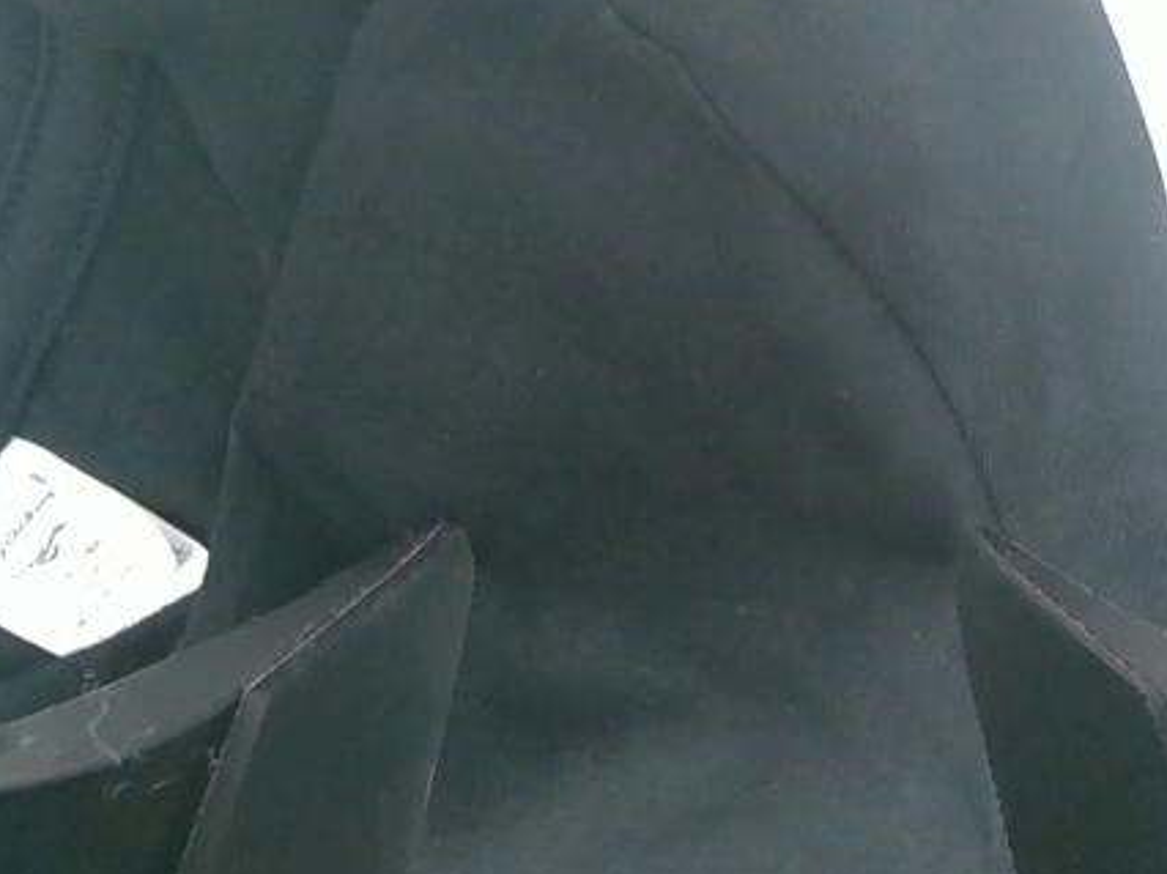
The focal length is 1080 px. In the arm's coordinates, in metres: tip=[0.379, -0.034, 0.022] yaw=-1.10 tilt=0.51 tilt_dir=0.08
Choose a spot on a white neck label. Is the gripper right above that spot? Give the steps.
White neck label: pixel (50, 552)
Spot straight below the gripper: (702, 548)
Gap right in the picture ~ -0.085 m
Gap up in the picture ~ 0.004 m
Picture right, in the arm's axes = (cos(yaw), sin(yaw)) = (cos(-1.10), sin(-1.10)) = (0.454, -0.891)
Picture up, in the arm's axes = (-sin(yaw), cos(yaw)) = (0.891, 0.454)
Move = gap right * picture right + gap up * picture up = -0.085 * (0.454, -0.891) + 0.004 * (0.891, 0.454) = (-0.035, 0.078) m
Goal = tip + move = (0.379, -0.034) + (-0.035, 0.078) = (0.344, 0.044) m
Distance to move = sqrt((-0.035)**2 + 0.078**2) = 0.085 m
Lined up (within 0.02 m)? 0.085 >= 0.02, so no
